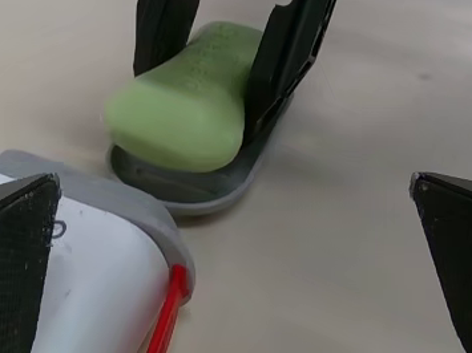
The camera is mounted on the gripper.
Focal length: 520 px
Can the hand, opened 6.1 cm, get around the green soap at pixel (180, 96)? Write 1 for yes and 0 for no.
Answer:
1
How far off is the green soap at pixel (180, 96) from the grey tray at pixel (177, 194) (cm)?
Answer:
approx. 3 cm
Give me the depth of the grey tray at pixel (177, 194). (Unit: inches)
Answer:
approx. 7 in
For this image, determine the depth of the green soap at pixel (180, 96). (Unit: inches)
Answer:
approx. 7 in
